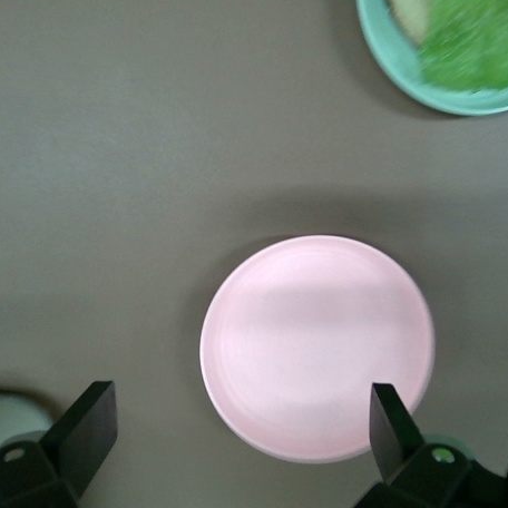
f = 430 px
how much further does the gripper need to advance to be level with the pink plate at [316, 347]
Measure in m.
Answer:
0.224 m
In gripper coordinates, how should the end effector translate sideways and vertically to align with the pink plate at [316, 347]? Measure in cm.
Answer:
5.3 cm to the right; 5.0 cm down
